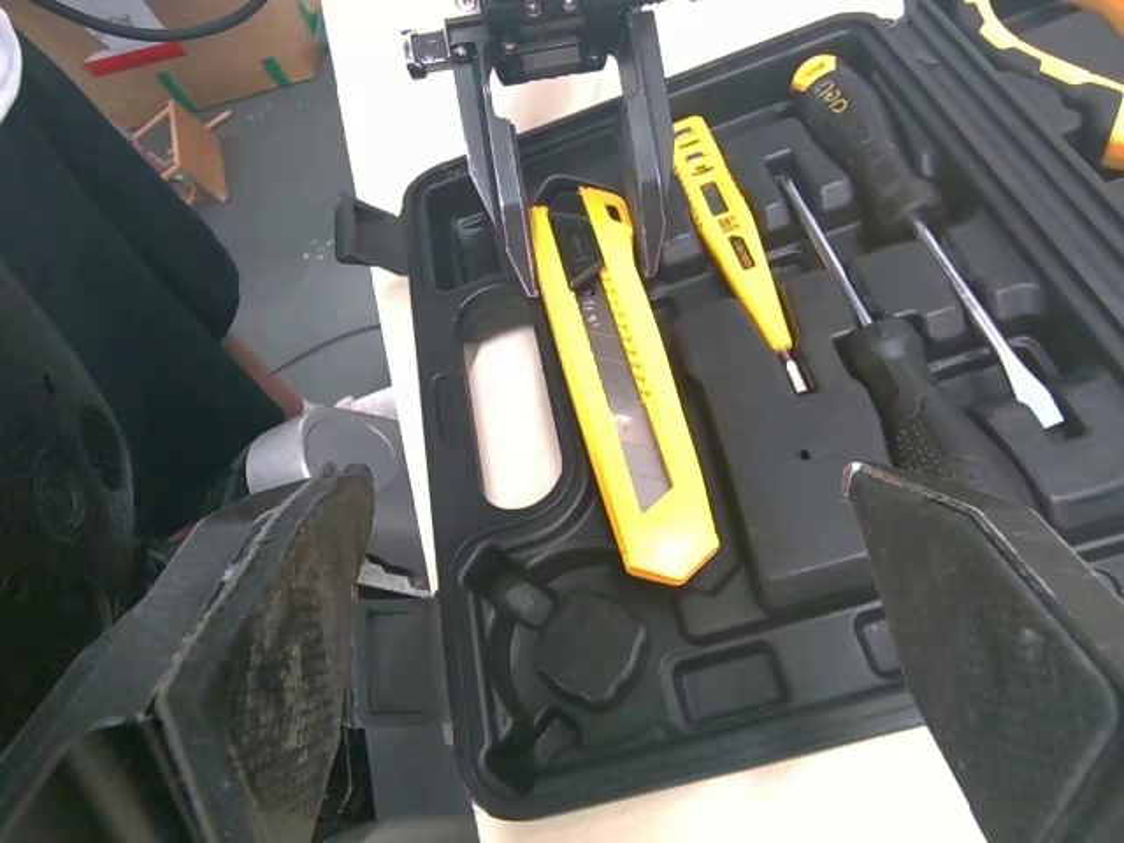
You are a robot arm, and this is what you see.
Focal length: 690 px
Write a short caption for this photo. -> A gripper reaches for a yellow utility knife in a black tool case.
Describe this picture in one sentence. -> Dark gripper jaws are seen over an open black tool case on a pale table, with a yellow utility knife, a yellow tester pen and two screwdrivers in its molded slots.
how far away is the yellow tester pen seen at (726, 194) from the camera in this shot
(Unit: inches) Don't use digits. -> nine inches
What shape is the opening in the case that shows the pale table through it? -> It is a long oval with rounded ends.
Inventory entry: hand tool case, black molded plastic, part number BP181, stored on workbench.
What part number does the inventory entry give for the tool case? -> Part number BP181
